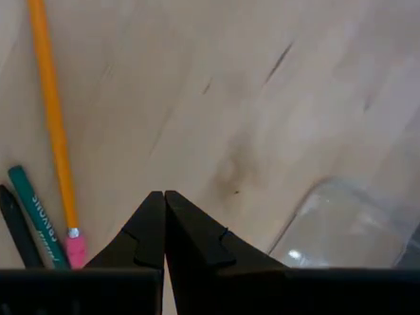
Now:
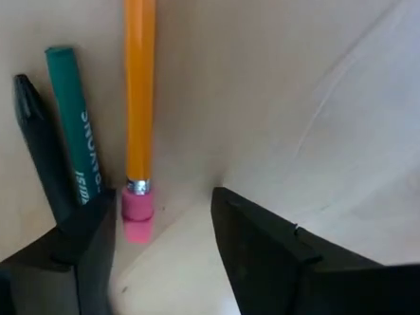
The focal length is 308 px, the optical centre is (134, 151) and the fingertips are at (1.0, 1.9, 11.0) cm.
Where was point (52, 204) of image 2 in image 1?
[23, 256]
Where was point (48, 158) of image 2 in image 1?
[19, 227]
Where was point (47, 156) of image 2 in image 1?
[18, 226]
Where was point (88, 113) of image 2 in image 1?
[37, 197]
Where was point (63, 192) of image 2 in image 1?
[30, 246]
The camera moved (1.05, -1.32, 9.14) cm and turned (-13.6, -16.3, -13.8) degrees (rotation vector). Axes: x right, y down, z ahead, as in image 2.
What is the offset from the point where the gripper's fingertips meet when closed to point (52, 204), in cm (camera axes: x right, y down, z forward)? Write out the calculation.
Same point in image 1: (23, 256)
Lens distortion: small
Corrected for the turn = (23, 256) rotated by (13.6, 16.3, 13.8) degrees = (106, 159)
Disparity in x = 106 − 52 = 54 px
Pixels from centre = 106 − 134 = -28 px
Depth = (focal length × move right − pixels from centre × move ahead) ÷ disparity = (308 × 1.05 − (-28) × 9.14) ÷ 54 = (323.4 − (-255.92)) ÷ 54 = 579.32 ÷ 54 = 10.7 cm
Right of the camera = (x − centre x) × depth ÷ focal length = (52 − 134) × 10.7 ÷ 308 = -2.8 cm
Down from the camera = (y − centre y) × depth ÷ focal length = (204 − 151) × 10.7 ÷ 308 = 1.8 cm
From the fingertips = (right, down, depth) − fingertips = (-2.8, 1.8, 10.7) − (1.0, 1.9, 11.0) = (-3.8, -0.1, -0.3) cm
Would the fingertips close on that exact spot? maybe
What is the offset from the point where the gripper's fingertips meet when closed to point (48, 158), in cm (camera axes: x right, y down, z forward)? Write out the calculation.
Same point in image 1: (19, 227)
Lens distortion: small
Corrected for the turn = (19, 227) rotated by (13.6, 16.3, 13.8) degrees = (108, 133)
Disparity in x = 108 − 48 = 60 px
Pixels from centre = 108 − 134 = -26 px
Depth = (focal length × move right − pixels from centre × move ahead) ÷ disparity = (308 × 1.05 − (-26) × 9.14) ÷ 60 = (323.4 − (-237.64)) ÷ 60 = 561.04 ÷ 60 = 9.4 cm
Right of the camera = (x − centre x) × depth ÷ focal length = (48 − 134) × 9.4 ÷ 308 = -2.6 cm
Down from the camera = (y − centre y) × depth ÷ focal length = (158 − 151) × 9.4 ÷ 308 = 0.2 cm
From the fingertips = (right, down, depth) − fingertips = (-2.6, 0.2, 9.4) − (1.0, 1.9, 11.0) = (-3.6, -1.7, -1.6) cm
Would the fingertips close on that exact spot? no
